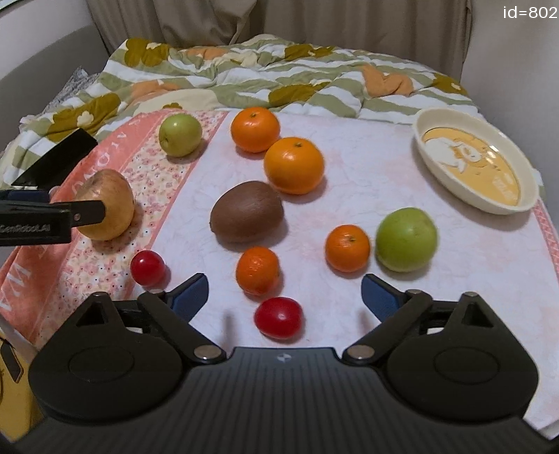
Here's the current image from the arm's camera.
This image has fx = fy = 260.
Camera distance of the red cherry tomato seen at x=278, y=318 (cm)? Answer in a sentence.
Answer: The depth is 16.1 cm.
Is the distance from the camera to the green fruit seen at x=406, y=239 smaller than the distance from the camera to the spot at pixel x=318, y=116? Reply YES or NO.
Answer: YES
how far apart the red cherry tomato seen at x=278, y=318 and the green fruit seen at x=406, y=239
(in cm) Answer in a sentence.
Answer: It's about 10.7 cm.
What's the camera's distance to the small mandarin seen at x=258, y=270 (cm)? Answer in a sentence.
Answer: The camera is 17.8 cm from the small mandarin seen at x=258, y=270.
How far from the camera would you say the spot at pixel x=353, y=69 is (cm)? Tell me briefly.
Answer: Estimated at 78.6 cm.
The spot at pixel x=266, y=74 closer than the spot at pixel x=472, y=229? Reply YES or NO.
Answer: NO
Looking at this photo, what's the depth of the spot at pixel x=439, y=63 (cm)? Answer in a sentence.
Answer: It's roughly 109.0 cm from the lens.
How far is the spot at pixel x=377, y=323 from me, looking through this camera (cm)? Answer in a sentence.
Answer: I'd say 17.7 cm.
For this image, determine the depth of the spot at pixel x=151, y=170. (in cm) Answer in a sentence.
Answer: I'd say 29.3 cm.
